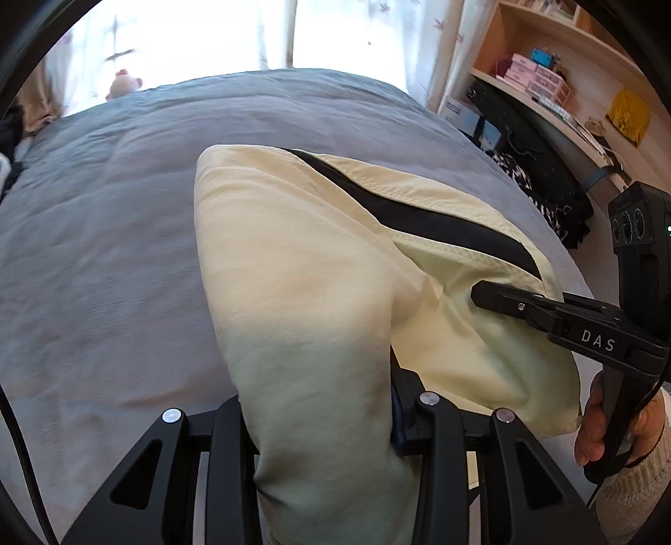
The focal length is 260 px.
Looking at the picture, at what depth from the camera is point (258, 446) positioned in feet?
0.212

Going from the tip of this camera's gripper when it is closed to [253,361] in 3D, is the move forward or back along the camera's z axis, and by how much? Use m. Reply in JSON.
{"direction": "back", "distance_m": 0.052}

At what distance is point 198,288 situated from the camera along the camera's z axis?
23.7 cm

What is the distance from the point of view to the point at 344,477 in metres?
0.061

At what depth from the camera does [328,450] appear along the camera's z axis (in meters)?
0.064

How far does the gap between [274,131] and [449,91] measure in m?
1.093

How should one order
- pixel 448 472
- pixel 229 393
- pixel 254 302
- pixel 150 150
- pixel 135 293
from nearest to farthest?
pixel 448 472 < pixel 254 302 < pixel 229 393 < pixel 135 293 < pixel 150 150

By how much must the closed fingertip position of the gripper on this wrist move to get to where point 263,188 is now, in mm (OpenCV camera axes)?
(-44, -94, 19)

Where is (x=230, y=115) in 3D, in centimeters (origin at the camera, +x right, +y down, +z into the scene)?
(-22.5, -36.5, 43.6)

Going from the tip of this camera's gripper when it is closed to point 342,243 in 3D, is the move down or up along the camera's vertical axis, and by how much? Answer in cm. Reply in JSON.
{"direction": "up", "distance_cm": 5.6}

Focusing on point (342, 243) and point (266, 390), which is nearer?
point (266, 390)

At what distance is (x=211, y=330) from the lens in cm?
21.7

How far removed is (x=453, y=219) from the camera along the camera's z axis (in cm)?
19.7

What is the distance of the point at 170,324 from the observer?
0.209 m

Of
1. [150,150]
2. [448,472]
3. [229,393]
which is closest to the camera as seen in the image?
[448,472]

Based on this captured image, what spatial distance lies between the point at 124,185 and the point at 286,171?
34.1cm

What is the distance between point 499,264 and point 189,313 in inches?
10.93

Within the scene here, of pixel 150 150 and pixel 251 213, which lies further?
pixel 150 150

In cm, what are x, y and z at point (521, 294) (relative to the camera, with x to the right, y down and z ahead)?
(13.5, 0.8, 15.0)

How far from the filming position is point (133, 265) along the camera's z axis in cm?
23.3

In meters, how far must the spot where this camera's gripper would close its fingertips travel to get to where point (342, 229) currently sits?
0.069

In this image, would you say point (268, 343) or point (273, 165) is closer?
point (268, 343)

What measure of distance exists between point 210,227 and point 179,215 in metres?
0.212

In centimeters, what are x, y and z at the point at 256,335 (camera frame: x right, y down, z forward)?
(-2.7, 1.7, 8.5)

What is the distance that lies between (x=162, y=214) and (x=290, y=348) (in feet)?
1.025

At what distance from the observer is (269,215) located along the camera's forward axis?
13.5 cm

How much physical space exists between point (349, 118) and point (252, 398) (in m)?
0.625
